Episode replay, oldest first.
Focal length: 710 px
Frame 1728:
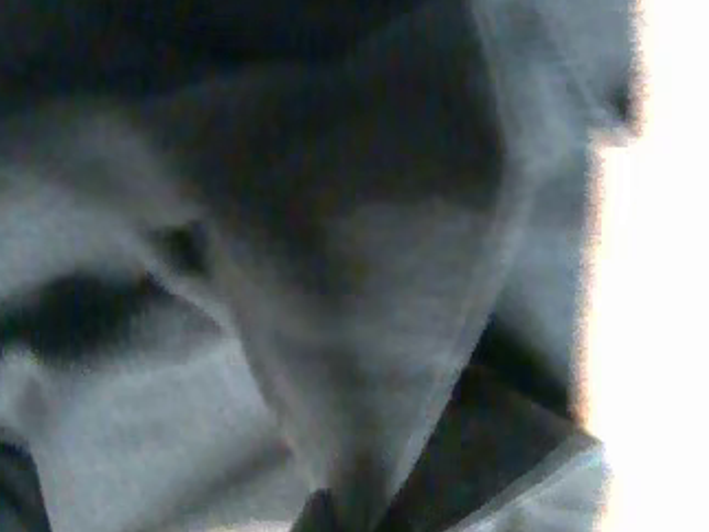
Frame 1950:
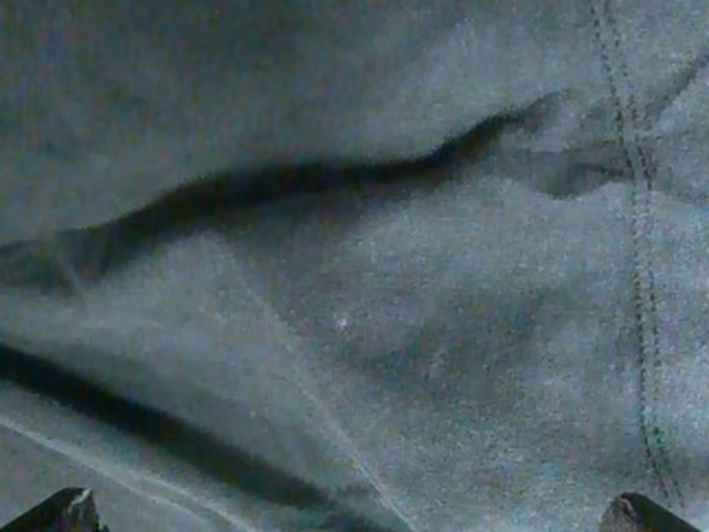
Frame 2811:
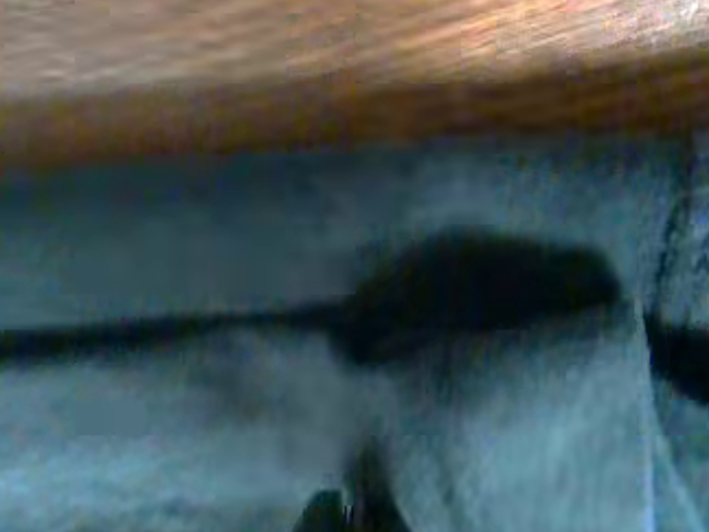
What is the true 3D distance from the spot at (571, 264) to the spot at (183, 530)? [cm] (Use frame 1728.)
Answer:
13.9 cm
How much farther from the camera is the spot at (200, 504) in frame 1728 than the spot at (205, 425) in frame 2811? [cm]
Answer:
9.2 cm
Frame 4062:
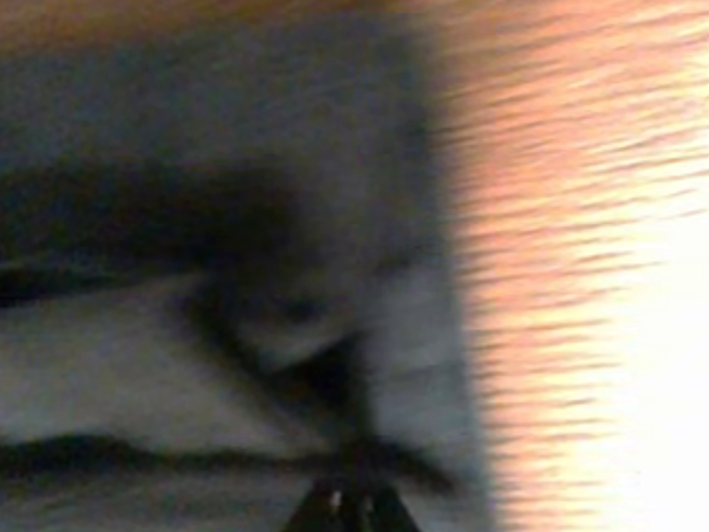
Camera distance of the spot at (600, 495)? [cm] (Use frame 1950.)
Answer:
18.5 cm
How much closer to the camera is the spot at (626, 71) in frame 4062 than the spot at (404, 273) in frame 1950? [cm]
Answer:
10.5 cm
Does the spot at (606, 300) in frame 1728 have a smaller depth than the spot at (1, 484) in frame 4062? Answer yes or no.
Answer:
no
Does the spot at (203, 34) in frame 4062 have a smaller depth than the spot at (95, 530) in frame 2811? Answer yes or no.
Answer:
yes
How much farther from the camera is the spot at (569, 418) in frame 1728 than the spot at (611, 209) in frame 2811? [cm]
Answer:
8.8 cm
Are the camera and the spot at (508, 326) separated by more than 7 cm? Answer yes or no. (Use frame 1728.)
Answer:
yes
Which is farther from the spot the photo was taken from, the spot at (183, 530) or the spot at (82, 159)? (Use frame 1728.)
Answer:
the spot at (183, 530)
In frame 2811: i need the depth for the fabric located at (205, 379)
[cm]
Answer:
10.4 cm
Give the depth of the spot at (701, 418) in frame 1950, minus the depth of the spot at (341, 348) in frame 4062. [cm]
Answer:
7.9 cm
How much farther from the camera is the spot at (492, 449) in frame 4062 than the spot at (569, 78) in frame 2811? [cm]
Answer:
2.2 cm
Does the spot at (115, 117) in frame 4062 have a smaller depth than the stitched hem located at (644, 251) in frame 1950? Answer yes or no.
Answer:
yes
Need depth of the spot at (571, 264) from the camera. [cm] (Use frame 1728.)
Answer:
14.1 cm
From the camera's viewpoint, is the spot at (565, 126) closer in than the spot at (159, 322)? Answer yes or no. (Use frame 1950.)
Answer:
yes
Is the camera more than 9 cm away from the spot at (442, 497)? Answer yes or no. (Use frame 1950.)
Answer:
yes
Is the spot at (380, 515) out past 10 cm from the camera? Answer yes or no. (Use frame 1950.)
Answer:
yes
